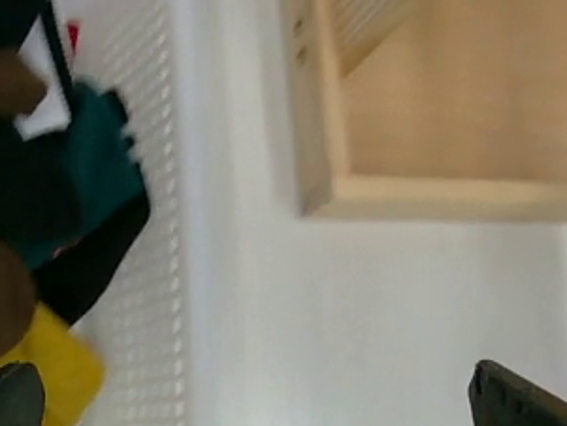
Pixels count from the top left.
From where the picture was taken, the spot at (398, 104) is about 561 millimetres away.
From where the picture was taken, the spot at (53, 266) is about 380 millimetres away.
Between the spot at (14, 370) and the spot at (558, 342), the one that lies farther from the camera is the spot at (558, 342).
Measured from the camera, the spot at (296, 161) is 516 millimetres away.
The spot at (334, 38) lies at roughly 494 millimetres from the camera.
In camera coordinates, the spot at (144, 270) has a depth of 396 millimetres.
